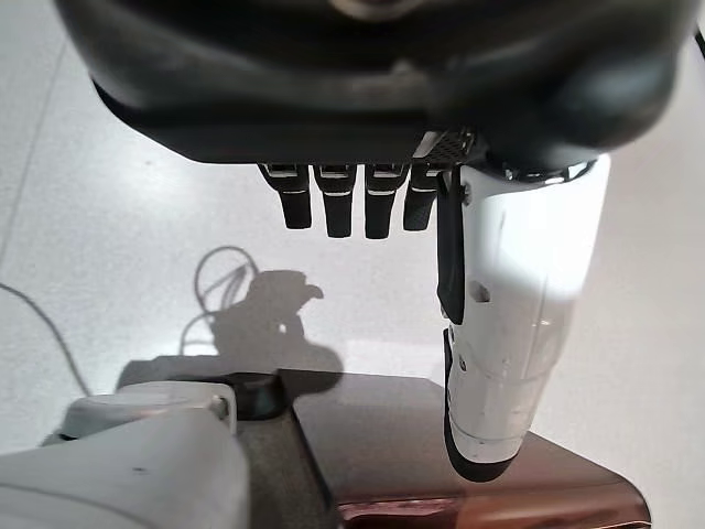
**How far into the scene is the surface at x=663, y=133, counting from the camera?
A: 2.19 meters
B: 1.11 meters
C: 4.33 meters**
B

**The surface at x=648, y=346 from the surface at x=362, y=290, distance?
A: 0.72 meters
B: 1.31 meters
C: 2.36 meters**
A

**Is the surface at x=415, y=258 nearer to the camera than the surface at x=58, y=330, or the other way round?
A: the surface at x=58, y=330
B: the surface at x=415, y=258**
A

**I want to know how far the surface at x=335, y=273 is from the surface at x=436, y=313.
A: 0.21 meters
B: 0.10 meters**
A

